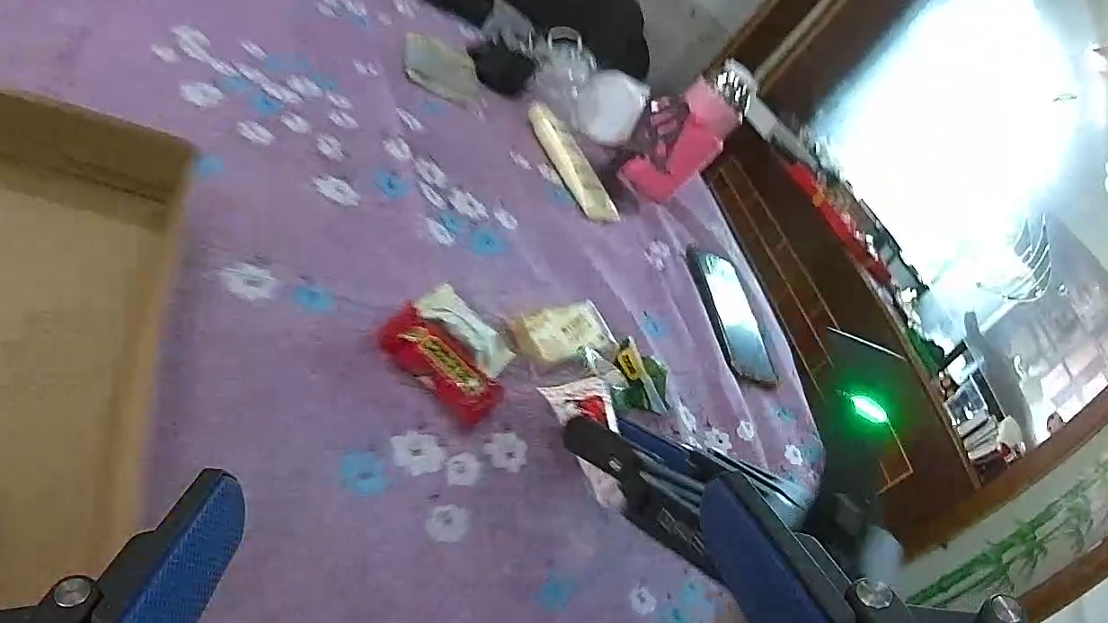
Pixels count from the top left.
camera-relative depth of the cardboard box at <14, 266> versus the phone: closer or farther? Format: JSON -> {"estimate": "closer"}
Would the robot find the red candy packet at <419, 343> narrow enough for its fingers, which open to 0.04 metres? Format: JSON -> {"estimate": true}
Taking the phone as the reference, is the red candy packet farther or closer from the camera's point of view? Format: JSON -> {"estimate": "closer"}
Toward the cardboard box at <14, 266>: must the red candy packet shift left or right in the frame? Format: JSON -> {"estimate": "left"}
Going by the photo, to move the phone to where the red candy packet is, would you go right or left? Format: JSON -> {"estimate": "left"}
